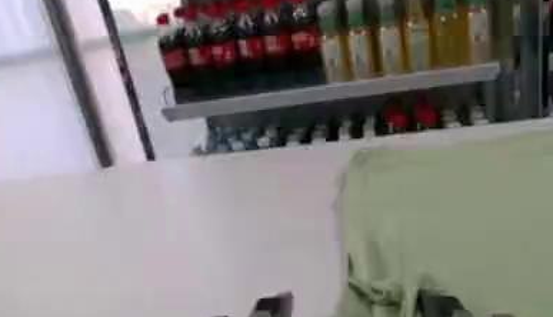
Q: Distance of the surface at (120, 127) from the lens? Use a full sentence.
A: Measured from the camera, the surface at (120, 127) is 214.8 centimetres away.
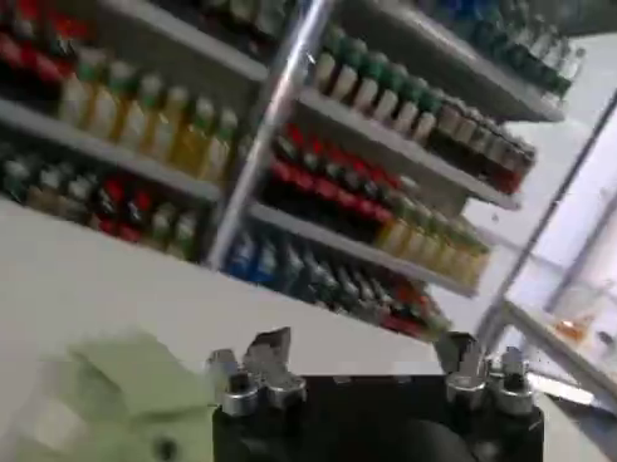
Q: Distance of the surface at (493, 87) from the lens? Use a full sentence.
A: Measured from the camera, the surface at (493, 87) is 139.0 centimetres away.
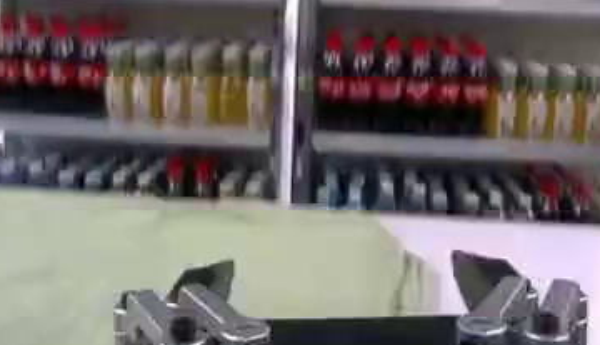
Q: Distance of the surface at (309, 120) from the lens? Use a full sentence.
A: Measured from the camera, the surface at (309, 120) is 137.5 centimetres away.
